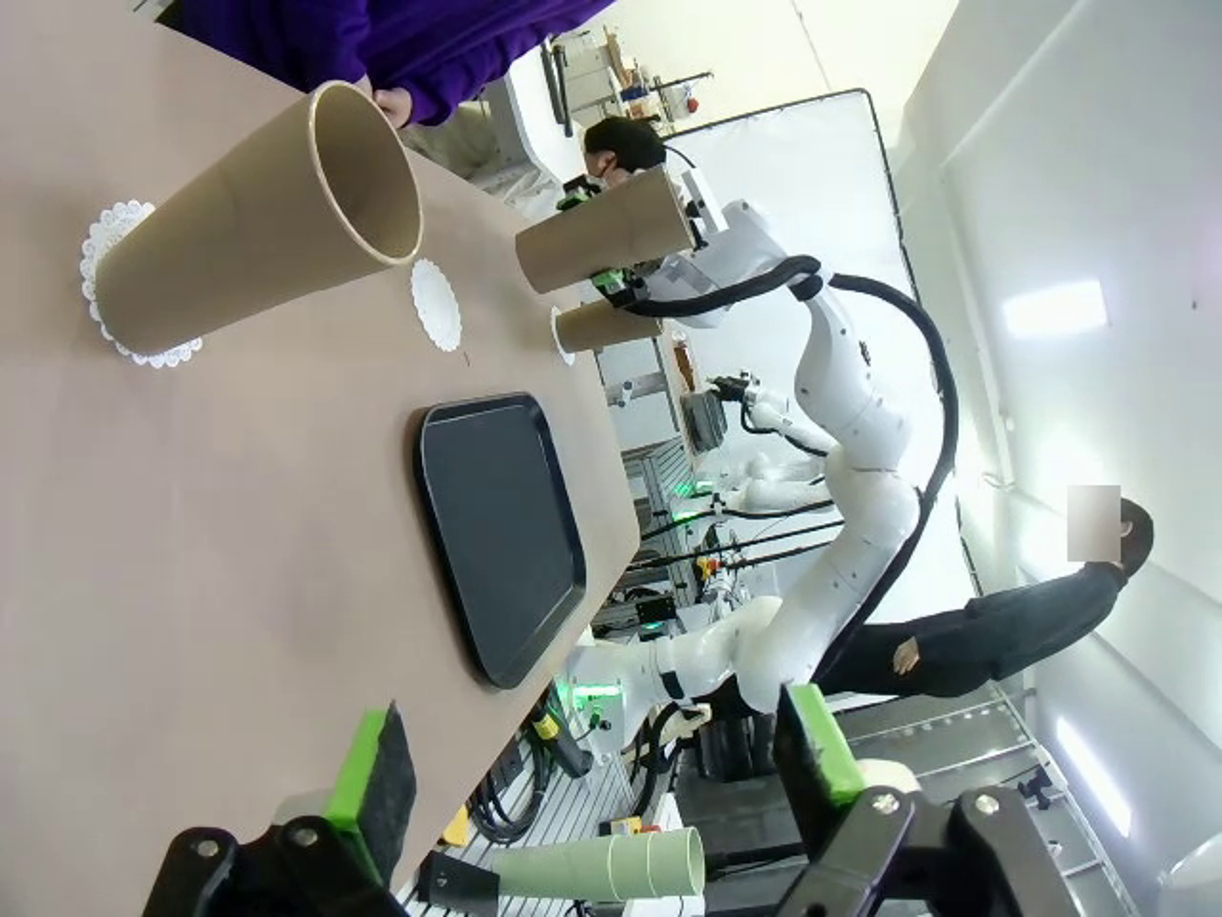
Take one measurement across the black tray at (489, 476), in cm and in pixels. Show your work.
Real size ≈ 26.2 cm
Edges: (468, 401), (540, 653)
Size in pixels = sqrt((540 - 468)^2 + (653 - 401)^2) = 262 px
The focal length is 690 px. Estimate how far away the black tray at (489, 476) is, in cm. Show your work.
Distance from the camera = focal length * real size / size in pixels = 690 * 26.2 / 262 = 69.0 cm
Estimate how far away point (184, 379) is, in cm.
32.4
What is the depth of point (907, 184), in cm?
377.3
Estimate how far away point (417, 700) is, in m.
0.476
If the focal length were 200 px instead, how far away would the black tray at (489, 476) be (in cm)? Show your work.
Distance from the camera = focal length * real size / size in pixels = 200 * 26.2 / 262 = 20.0 cm
